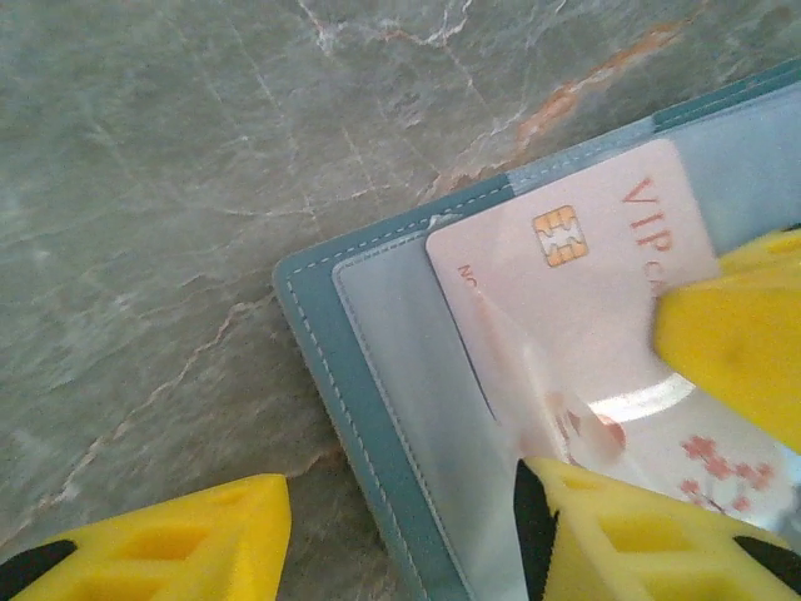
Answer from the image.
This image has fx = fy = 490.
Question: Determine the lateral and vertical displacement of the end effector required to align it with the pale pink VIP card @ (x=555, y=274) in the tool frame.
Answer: Right by 33mm, up by 31mm.

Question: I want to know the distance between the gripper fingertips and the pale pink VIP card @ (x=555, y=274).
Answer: 54mm.

